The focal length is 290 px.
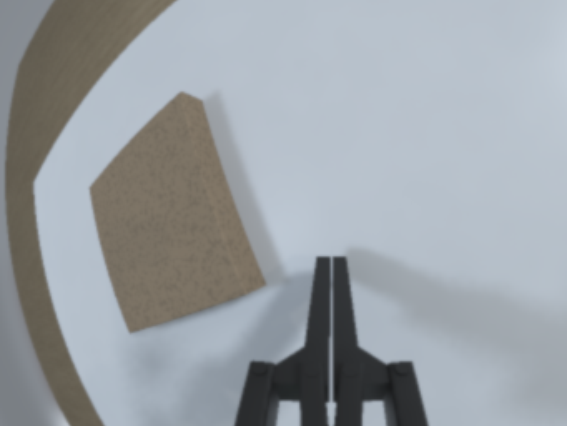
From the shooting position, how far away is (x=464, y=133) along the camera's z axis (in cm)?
10.6

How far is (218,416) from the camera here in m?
0.176

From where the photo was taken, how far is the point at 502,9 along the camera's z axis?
0.090 meters

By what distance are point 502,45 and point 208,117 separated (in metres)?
0.168

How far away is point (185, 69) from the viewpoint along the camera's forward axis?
0.586 ft

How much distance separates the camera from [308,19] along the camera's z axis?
0.453 feet

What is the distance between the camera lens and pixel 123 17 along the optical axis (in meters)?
1.363

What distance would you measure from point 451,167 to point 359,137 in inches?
1.74

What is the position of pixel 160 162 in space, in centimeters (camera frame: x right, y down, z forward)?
(-7.2, -2.9, 15.8)

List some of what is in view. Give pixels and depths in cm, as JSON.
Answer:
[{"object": "box", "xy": [172, 222], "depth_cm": 15.3}]

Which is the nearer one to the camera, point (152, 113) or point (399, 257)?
point (399, 257)

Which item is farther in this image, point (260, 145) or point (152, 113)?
point (152, 113)

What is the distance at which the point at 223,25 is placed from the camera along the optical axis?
16.5 cm

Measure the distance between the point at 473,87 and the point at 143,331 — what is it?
273mm

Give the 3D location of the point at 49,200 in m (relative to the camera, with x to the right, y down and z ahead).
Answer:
(-0.316, -0.016, 0.301)

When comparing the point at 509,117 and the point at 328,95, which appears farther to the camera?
the point at 328,95

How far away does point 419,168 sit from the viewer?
116mm

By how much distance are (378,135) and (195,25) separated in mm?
160
